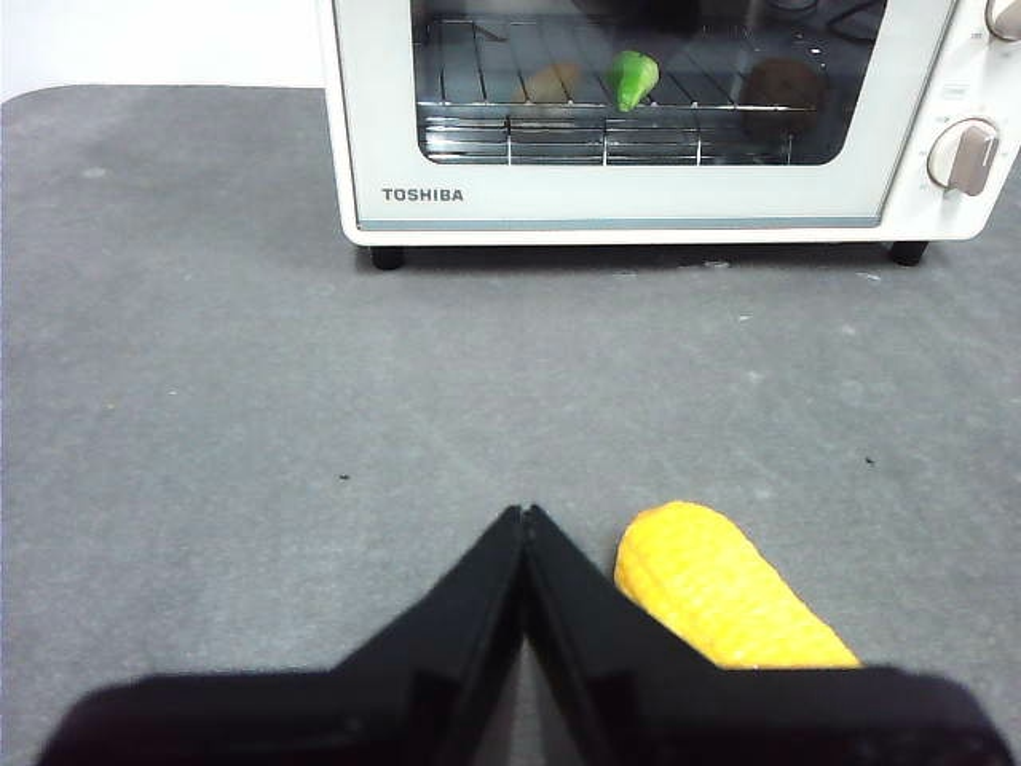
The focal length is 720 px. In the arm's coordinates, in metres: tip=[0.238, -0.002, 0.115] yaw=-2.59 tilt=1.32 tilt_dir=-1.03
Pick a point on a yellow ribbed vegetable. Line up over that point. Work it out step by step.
Yellow ribbed vegetable: at (689, 567)
Going straight down, the gripper lands: below the image
Gap right in the image ~ 0.049 m
Gap up in the image ~ 0.055 m
Image right, in the arm's axes = (cos(yaw), sin(yaw)) = (cos(-2.59), sin(-2.59)) = (-0.852, -0.524)
Image up, in the arm's axes = (-sin(yaw), cos(yaw)) = (0.524, -0.852)
Move = gap right * image right + gap up * image up = 0.049 * (-0.852, -0.524) + 0.055 * (0.524, -0.852) = (-0.013, -0.073) m
Target = tip + move = (0.238, -0.002) + (-0.013, -0.073) = (0.225, -0.075) m
Distance to move = sqrt((-0.013)**2 + (-0.073)**2) = 0.074 m
Lined up before moving (within 0.02 m)? 0.074 >= 0.02, so no
